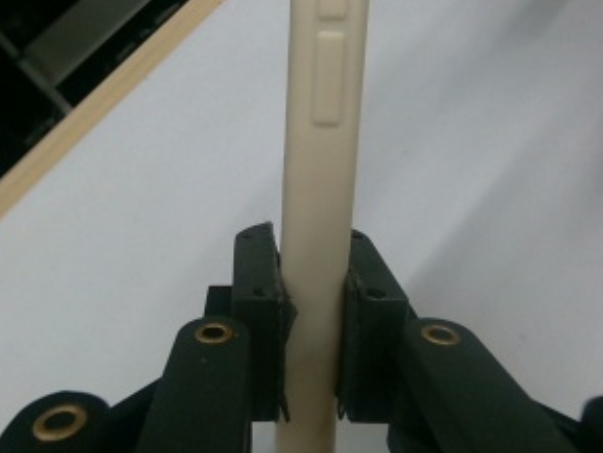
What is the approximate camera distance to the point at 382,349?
0.260ft

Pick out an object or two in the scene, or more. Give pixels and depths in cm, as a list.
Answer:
- cream phone case (324, 140): 7.7 cm

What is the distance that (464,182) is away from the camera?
212 millimetres

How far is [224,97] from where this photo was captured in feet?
1.022

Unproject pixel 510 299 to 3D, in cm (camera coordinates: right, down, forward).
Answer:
(7.8, 2.8, 17.7)

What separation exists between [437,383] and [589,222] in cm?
15.4

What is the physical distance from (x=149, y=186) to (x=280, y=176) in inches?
3.66

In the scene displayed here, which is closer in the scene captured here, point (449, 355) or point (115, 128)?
point (449, 355)

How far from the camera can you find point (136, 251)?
0.257 meters

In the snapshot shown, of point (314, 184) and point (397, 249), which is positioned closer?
point (314, 184)

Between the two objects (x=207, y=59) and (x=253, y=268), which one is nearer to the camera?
(x=253, y=268)

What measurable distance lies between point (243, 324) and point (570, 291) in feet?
0.476

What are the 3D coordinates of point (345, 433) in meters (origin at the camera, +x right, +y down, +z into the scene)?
(0.016, 0.077, 0.169)

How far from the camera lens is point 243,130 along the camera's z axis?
0.285 m

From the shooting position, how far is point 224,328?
7.3cm

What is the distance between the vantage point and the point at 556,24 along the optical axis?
24.8 cm

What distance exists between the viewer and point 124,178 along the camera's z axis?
11.81 inches

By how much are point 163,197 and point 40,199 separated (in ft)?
0.388
